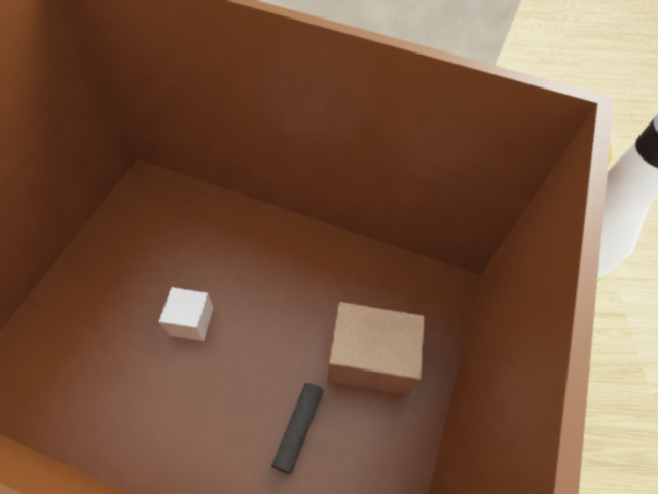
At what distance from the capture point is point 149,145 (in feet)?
1.603

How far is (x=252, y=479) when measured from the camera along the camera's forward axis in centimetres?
36.1

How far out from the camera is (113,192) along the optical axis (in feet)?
1.618

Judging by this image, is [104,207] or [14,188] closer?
[14,188]

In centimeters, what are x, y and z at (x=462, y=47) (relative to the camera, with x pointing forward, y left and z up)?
(84.0, -23.7, 35.3)

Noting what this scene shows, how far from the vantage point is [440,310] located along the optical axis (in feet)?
1.446

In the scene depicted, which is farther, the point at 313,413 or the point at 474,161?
the point at 313,413

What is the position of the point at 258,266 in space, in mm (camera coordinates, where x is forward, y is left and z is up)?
(456, 68, -18)

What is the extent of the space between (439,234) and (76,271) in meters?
0.340

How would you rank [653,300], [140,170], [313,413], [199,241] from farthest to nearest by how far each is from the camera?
1. [653,300]
2. [140,170]
3. [199,241]
4. [313,413]

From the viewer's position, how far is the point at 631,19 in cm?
212.1

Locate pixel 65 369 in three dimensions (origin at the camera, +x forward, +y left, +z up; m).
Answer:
(0.397, 0.222, -0.103)

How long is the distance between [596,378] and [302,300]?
0.270 metres

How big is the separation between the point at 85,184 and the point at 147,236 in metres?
0.074

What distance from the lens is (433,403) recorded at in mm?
396

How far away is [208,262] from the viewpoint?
456 mm

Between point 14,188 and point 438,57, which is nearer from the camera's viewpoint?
point 438,57

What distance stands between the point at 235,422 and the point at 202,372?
52 millimetres

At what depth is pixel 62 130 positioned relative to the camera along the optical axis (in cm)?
40.3

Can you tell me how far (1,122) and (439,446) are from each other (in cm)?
41.4

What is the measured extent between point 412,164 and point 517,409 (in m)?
0.202

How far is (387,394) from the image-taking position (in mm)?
398

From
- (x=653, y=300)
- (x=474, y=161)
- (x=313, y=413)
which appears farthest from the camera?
(x=653, y=300)
